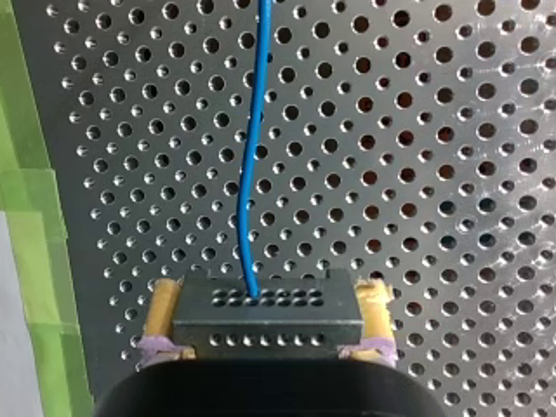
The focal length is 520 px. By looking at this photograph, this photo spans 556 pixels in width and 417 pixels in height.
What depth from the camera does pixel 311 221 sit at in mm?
305

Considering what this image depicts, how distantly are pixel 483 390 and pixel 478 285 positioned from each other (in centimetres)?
6.8

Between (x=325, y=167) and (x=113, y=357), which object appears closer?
(x=325, y=167)

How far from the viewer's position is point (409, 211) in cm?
29.9

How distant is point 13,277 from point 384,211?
0.826 ft

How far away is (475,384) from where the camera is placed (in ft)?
1.041

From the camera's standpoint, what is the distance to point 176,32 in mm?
290

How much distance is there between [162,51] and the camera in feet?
0.962

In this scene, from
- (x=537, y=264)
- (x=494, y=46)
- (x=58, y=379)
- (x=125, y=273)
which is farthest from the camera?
(x=58, y=379)

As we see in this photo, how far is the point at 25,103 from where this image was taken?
31.6 cm

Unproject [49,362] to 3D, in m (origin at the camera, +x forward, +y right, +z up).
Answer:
(0.366, -0.162, -0.109)

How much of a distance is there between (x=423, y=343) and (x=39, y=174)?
25.8 centimetres

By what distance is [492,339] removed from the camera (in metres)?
0.309

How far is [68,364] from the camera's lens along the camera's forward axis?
36.3 cm

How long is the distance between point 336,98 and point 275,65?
3.7 centimetres

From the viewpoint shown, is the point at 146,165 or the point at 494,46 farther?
the point at 146,165

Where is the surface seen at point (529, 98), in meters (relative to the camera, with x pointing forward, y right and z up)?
(0.270, 0.126, 0.055)

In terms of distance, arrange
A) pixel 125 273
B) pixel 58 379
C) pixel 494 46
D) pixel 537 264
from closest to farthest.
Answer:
1. pixel 494 46
2. pixel 537 264
3. pixel 125 273
4. pixel 58 379

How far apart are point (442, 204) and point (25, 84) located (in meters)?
0.254

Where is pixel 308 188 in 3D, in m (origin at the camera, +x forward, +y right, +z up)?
(0.300, 0.017, 0.011)

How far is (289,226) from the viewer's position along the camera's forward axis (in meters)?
0.308

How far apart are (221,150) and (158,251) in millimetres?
78

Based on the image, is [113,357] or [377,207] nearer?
[377,207]
